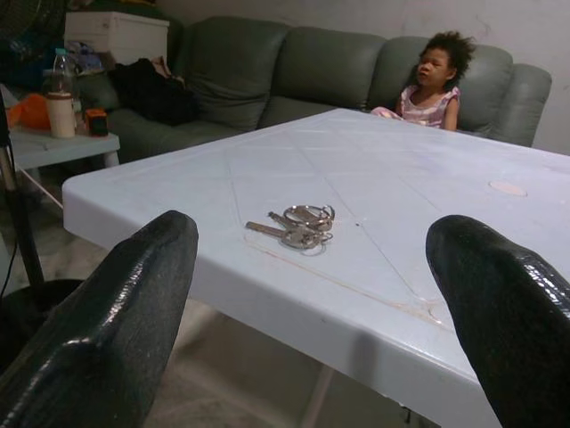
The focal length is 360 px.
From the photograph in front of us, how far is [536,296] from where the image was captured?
0.064 meters

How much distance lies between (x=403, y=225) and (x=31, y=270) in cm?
104.5

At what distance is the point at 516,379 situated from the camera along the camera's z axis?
0.219 ft

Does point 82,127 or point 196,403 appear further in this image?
point 82,127

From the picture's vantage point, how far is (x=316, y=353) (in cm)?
21.9

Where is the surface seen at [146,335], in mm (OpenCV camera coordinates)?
(-26, 23, 67)

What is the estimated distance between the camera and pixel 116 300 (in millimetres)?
60

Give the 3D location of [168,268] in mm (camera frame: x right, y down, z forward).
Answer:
(-25, 12, 78)

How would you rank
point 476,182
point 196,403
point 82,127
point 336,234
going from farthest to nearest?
point 82,127, point 196,403, point 476,182, point 336,234

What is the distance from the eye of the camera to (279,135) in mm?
608

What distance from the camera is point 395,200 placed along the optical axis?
40.3cm

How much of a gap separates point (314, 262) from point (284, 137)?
1.193 feet

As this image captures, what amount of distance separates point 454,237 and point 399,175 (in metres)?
0.420

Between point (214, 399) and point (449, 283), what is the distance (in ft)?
3.236

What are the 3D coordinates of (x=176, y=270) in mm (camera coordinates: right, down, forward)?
(-25, 14, 84)

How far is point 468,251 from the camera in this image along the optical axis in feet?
0.269

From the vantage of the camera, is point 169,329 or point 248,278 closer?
point 169,329

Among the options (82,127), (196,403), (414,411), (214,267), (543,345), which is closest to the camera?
(543,345)

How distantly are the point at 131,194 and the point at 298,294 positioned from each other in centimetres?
18.7

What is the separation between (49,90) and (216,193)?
1.233 metres

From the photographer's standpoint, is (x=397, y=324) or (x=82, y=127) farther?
(x=82, y=127)

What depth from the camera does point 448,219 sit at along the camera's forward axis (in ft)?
0.316

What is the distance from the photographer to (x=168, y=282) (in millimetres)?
78
